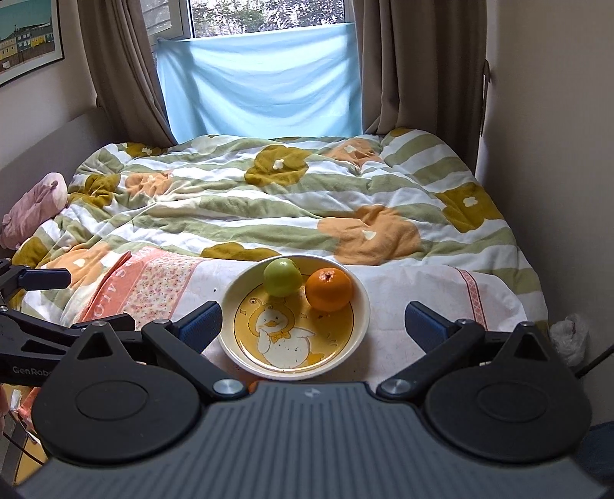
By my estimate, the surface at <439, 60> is 103.0 centimeters from the camera.
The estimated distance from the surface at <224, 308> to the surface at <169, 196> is 81.9 centimeters.
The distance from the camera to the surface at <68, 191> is 100.4 centimeters.
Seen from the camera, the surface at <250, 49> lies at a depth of 128.9 centimeters.
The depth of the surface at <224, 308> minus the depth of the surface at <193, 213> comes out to -56.1 centimeters.
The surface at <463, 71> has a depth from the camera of 104.9 centimeters.
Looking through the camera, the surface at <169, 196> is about 101.9 centimeters away.
